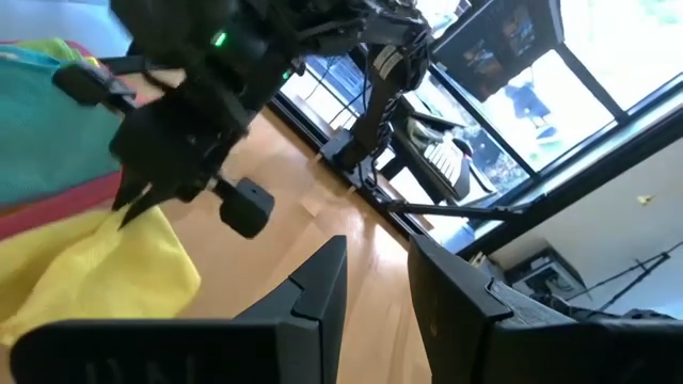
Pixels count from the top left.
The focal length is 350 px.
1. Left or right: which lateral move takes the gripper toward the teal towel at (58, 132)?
left
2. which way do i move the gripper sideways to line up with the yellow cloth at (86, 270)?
left
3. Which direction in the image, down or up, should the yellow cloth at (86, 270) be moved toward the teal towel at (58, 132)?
up
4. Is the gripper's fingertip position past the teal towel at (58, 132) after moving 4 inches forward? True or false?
false
